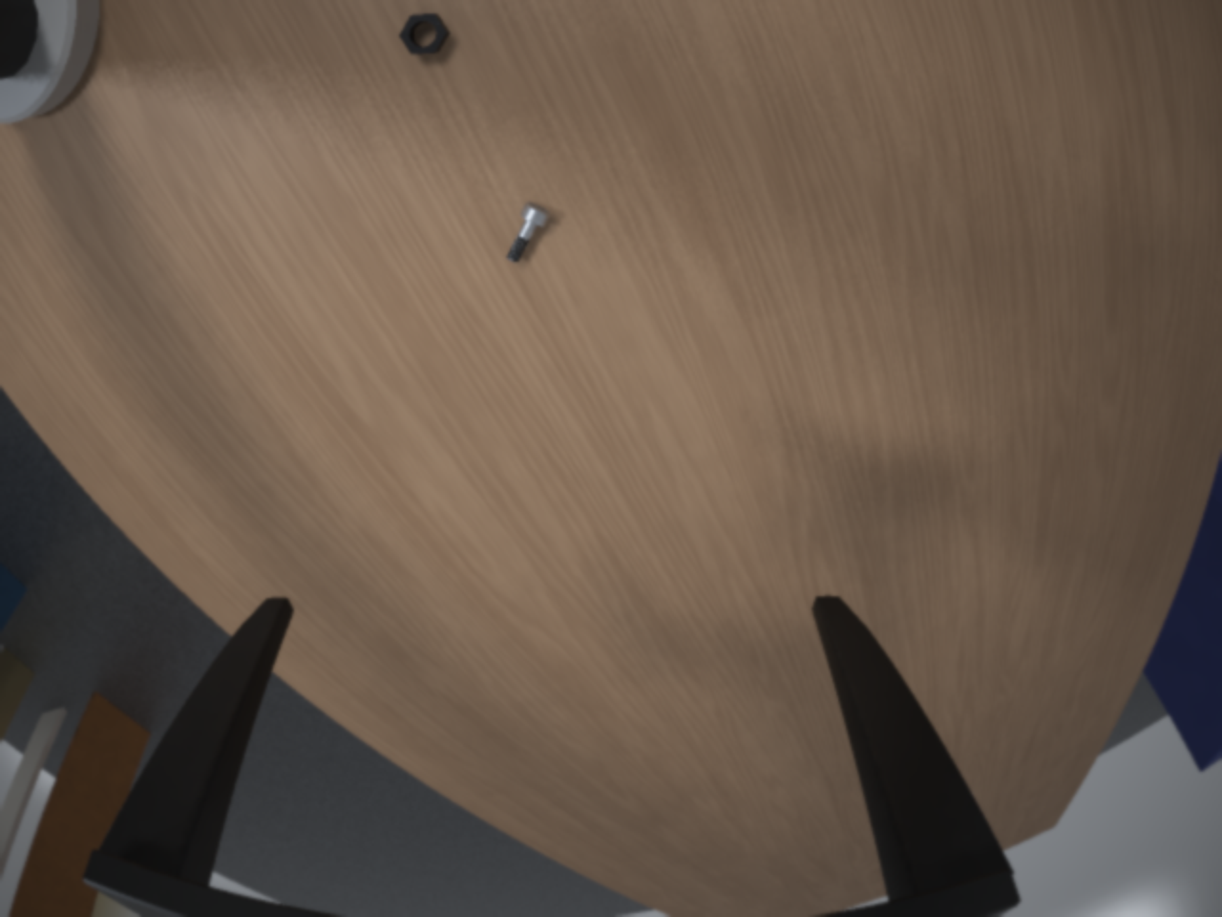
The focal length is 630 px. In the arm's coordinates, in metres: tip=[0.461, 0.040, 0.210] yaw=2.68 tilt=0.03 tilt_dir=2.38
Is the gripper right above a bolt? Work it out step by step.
Bolt: at (527, 228)
Where the gripper would land: (555, 277)
Gap right in the picture: about -0.010 m
Gap up in the picture: about 0.025 m
Picture right, in the arm's axes = (cos(yaw), sin(yaw)) = (cos(2.68), sin(2.68)) = (-0.895, 0.445)
Picture up, in the arm's axes = (-sin(yaw), cos(yaw)) = (-0.445, -0.895)
Move = gap right * picture right + gap up * picture up = -0.010 * (-0.895, 0.445) + 0.025 * (-0.445, -0.895) = (-0.002, -0.027) m
New position = tip + move = (0.461, 0.040) + (-0.002, -0.027) = (0.459, 0.013) m
Distance to move = sqrt((-0.002)^2 + (-0.027)^2) = 0.027 m
Lined up (within 0.02 m)? 0.027 >= 0.02, so no
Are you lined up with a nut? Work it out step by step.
Nut: at (415, 23)
Where the gripper would land: (555, 277)
Gap right in the picture: about -0.050 m
Gap up in the picture: about 0.111 m
Picture right, in the arm's axes = (cos(yaw), sin(yaw)) = (cos(2.68), sin(2.68)) = (-0.895, 0.445)
Picture up, in the arm's axes = (-sin(yaw), cos(yaw)) = (-0.445, -0.895)
Move = gap right * picture right + gap up * picture up = -0.050 * (-0.895, 0.445) + 0.111 * (-0.445, -0.895) = (-0.005, -0.122) m
New position = tip + move = (0.461, 0.040) + (-0.005, -0.122) = (0.456, -0.082) m
Distance to move = sqrt((-0.005)^2 + (-0.122)^2) = 0.122 m
Lined up (within 0.02 m)? 0.122 >= 0.02, so no
